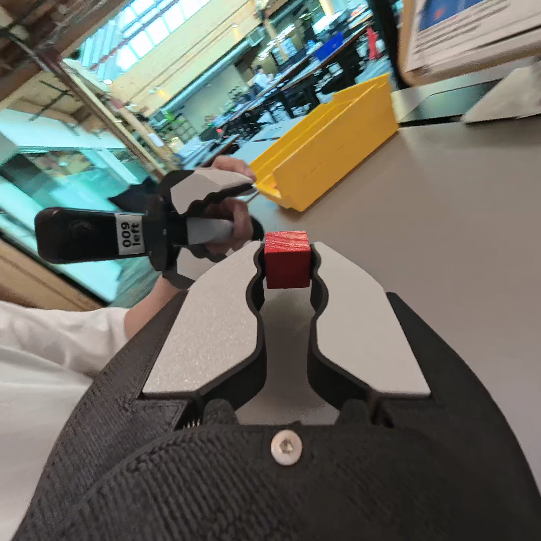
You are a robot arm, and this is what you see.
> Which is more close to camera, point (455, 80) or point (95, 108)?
point (455, 80)
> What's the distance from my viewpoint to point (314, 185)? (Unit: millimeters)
roughly 506 millimetres
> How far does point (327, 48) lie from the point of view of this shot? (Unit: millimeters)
roughly 2914 millimetres
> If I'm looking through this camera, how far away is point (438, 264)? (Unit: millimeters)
roughly 253 millimetres
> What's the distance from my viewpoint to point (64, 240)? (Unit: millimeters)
roughly 216 millimetres
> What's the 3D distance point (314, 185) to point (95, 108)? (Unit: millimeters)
roughly 5385 millimetres
